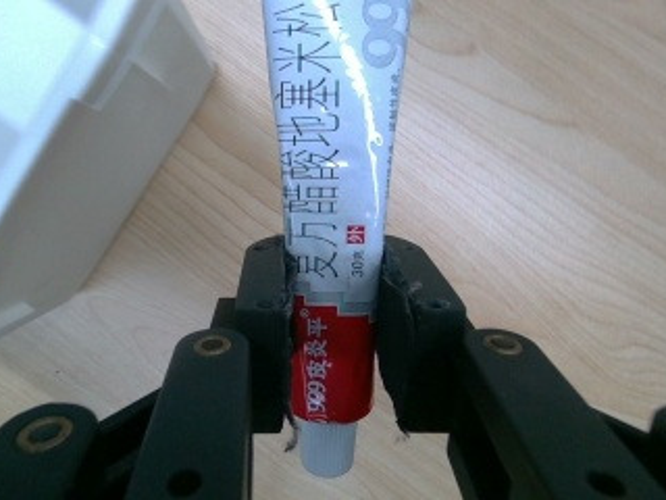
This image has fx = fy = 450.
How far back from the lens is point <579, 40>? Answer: approximately 9.2 inches
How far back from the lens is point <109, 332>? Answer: approximately 9.5 inches
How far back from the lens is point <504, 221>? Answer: approximately 9.6 inches
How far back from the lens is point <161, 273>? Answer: approximately 9.4 inches
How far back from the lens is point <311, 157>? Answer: approximately 3.3 inches
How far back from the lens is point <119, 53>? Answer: approximately 4.2 inches
